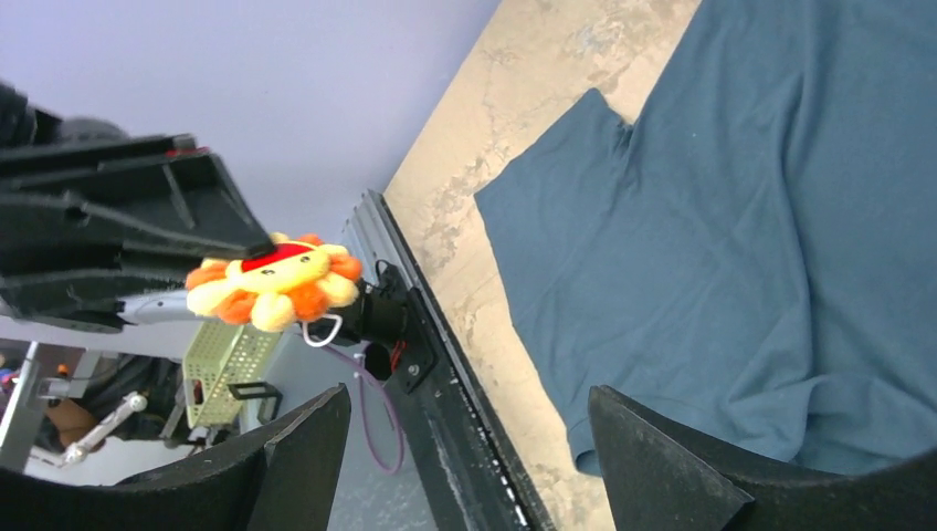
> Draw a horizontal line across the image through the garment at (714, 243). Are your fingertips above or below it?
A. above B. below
B
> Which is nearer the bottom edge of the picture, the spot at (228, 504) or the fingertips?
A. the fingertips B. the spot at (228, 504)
B
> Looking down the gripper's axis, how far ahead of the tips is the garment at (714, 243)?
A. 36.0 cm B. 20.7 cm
B
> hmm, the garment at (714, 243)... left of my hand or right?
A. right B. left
A
